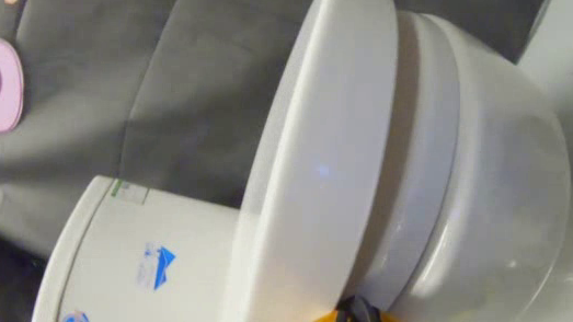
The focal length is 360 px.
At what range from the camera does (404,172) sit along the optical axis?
0.128m

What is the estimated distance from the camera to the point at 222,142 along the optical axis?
2.397ft

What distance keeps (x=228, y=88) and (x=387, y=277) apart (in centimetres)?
60.9

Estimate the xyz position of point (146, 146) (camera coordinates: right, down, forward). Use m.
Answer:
(-0.301, -0.038, 0.726)

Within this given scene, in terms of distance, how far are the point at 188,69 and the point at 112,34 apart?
192mm

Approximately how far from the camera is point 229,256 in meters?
0.534

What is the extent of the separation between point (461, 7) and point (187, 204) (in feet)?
2.142

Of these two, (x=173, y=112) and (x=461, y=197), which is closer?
(x=461, y=197)

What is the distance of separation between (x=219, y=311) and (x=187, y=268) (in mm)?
86

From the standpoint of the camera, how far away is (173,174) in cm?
75.7

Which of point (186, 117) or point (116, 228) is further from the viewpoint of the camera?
point (186, 117)

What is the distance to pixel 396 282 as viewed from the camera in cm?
13.3

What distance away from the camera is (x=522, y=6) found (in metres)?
0.540

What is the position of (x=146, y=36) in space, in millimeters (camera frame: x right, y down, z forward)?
(-285, -274, 628)

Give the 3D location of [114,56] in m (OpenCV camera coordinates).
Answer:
(-0.357, -0.238, 0.639)

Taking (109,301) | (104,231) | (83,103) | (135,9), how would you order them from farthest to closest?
(83,103), (135,9), (104,231), (109,301)

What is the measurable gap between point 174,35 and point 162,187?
0.368 meters

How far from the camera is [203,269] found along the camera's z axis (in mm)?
504

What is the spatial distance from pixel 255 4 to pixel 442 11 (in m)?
0.352

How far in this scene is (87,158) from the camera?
0.729m

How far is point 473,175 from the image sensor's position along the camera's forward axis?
0.124 m

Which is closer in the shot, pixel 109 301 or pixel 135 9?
pixel 109 301

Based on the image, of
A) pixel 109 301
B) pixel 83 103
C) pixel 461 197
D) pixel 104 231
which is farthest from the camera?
pixel 83 103
